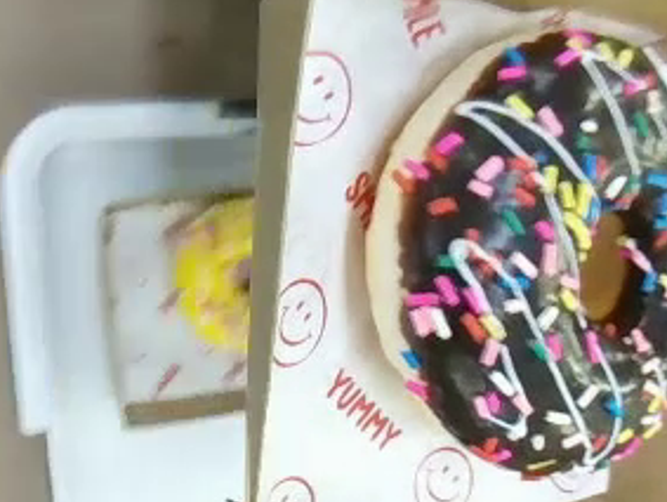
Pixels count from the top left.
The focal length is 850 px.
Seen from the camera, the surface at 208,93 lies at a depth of 52.2 centimeters.
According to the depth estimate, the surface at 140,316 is 50.1 centimeters from the camera.
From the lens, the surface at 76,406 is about 48.3 centimeters away.
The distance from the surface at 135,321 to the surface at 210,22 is 19.2 centimeters.
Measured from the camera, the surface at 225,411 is 51.5 centimeters away.
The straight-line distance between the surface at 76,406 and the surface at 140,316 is 6.6 centimeters.
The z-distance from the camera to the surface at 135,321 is 49.9 centimeters.
